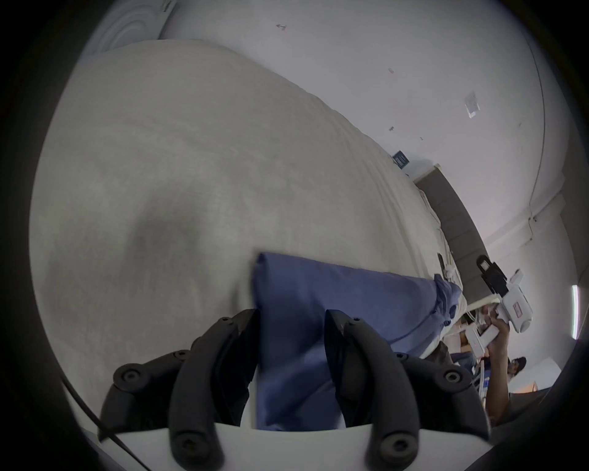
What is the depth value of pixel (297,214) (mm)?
Close to 148mm.
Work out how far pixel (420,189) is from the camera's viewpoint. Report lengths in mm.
I'd say 1244mm.
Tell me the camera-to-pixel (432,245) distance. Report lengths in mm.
Its depth is about 593mm.
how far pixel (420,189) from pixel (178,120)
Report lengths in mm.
Approximately 1684mm.
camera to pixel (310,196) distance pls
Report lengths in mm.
173mm.
